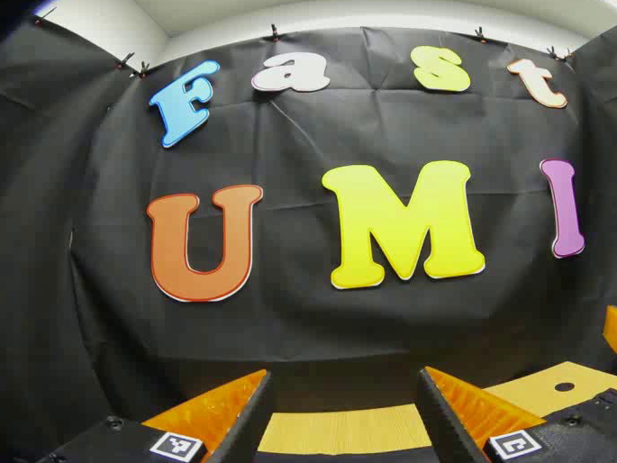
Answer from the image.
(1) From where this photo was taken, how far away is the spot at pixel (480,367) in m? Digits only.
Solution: 0.477
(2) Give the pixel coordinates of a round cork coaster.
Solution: not found
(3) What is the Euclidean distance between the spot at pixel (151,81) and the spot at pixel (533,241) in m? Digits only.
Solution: 1.300
